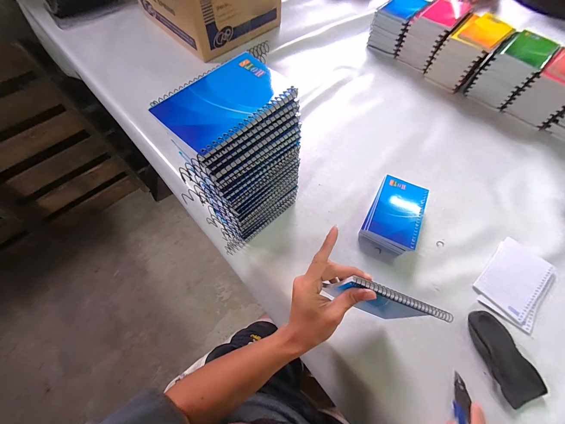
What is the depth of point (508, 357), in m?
0.346
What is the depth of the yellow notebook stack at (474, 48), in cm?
60.6
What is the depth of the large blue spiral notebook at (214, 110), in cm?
24.7
